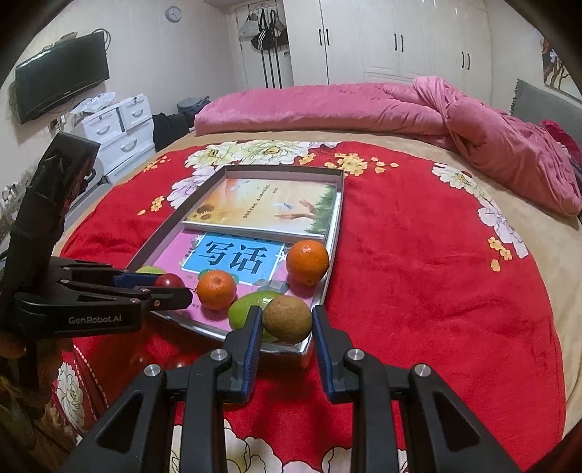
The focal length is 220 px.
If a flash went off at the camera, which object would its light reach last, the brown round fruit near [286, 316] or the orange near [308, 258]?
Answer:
The orange.
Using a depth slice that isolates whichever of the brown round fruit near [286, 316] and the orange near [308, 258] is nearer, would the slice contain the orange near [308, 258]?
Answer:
No.
